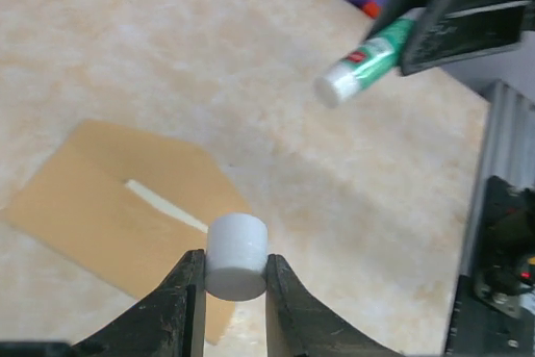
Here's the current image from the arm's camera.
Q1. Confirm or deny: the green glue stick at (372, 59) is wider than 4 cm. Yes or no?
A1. no

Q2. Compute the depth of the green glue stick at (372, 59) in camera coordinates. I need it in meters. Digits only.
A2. 0.220

